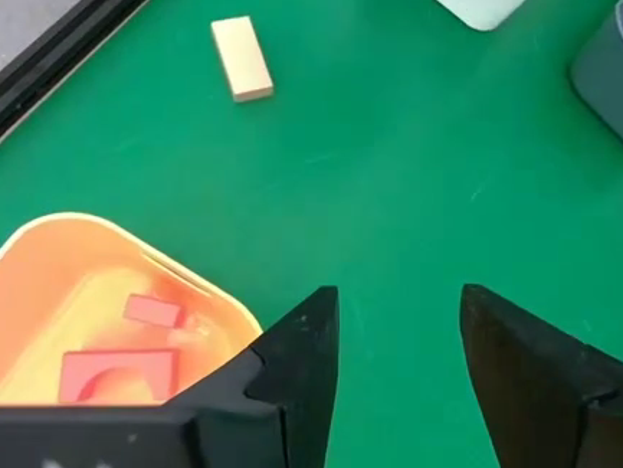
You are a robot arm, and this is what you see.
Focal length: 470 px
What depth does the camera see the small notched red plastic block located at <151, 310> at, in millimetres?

The small notched red plastic block located at <151, 310> sits about 280 mm away.

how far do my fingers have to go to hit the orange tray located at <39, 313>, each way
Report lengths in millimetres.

The move is 199 mm left, 88 mm down and 145 mm forward.

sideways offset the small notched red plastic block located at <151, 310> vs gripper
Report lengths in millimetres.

133 mm left, roughly.

